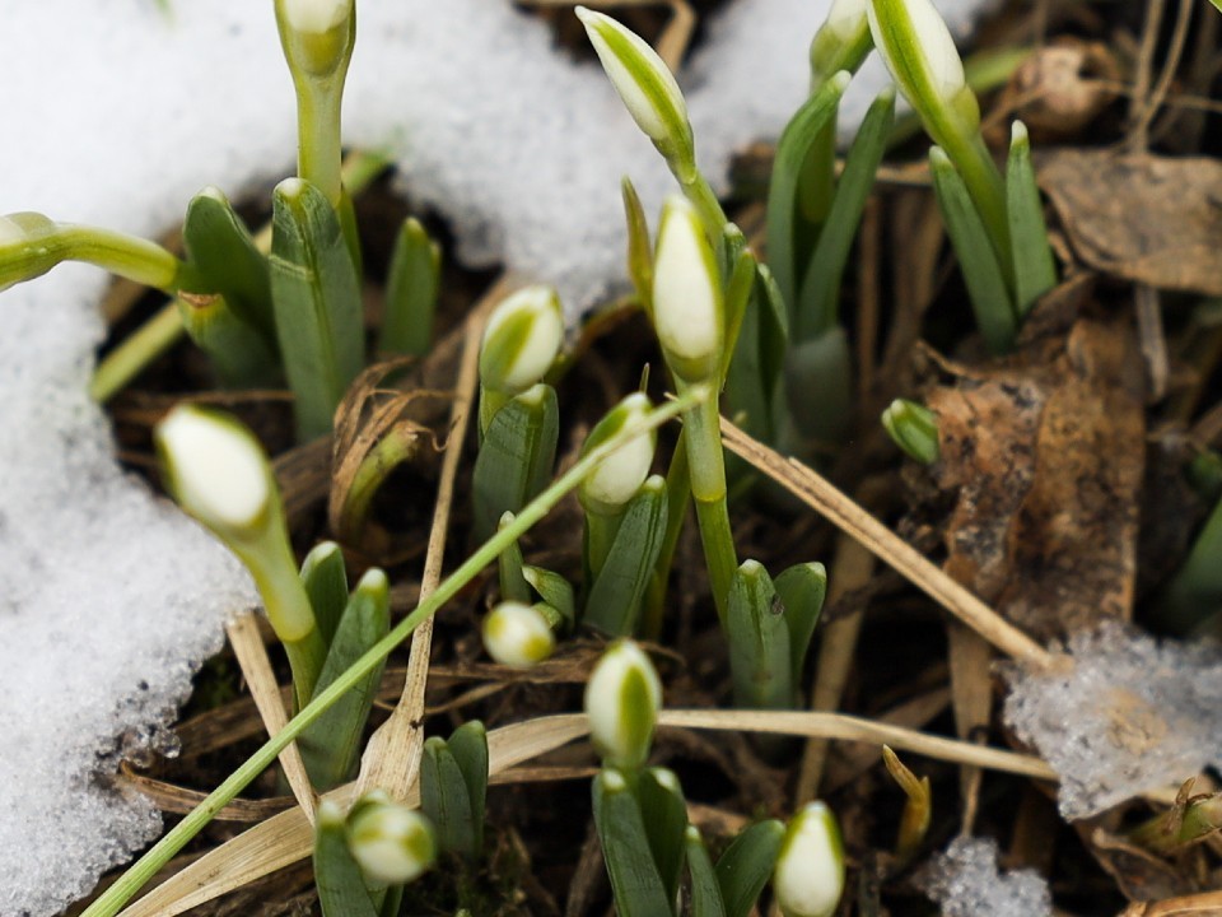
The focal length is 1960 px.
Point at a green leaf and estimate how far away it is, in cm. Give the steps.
Location: (315, 303)
Edges: (302, 181), (327, 431)
Span in pixels = √((327 − 302)² + (431 − 181)²) = 251 px
Real span ≈ 2.9 cm
Distance from the camera = focal length × real span ÷ span in pixels = 1960 × 2.9 ÷ 251 = 22.6 cm
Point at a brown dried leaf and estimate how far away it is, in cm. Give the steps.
Location: (1048, 479)
Edges: (1038, 637), (1078, 321)
Span in pixels = √((1078 − 1038)² + (637 − 321)²) = 319 px
Real span ≈ 3.9 cm
Distance from the camera = focal length × real span ÷ span in pixels = 1960 × 3.9 ÷ 319 = 24.0 cm
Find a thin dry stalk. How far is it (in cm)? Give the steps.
Location: (885, 547)
Edges: (722, 424), (1050, 664)
Span in pixels = √((1050 − 722)² + (664 − 424)²) = 406 px
Real span ≈ 4.9 cm
Distance from the camera = focal length × real span ÷ span in pixels = 1960 × 4.9 ÷ 406 = 23.7 cm
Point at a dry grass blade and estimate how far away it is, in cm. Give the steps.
Location: (406, 717)
Edges: (387, 790), (505, 278)
Span in pixels = √((505 − 387)² + (790 − 278)²) = 525 px
Real span ≈ 5.8 cm
Distance from the camera = focal length × real span ÷ span in pixels = 1960 × 5.8 ÷ 525 = 21.7 cm
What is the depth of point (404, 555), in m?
0.24
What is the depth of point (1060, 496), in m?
0.24
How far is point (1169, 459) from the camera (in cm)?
25.3
